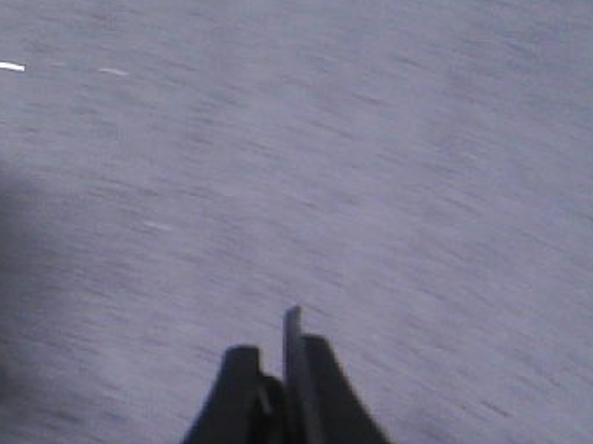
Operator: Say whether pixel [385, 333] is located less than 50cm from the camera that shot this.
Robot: Yes
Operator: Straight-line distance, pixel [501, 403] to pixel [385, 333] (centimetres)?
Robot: 5.0cm
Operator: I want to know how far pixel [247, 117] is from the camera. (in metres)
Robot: 0.400m
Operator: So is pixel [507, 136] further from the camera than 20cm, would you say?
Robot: Yes
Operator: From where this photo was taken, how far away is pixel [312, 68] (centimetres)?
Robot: 41.6cm
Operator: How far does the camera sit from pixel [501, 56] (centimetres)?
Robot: 42.1cm
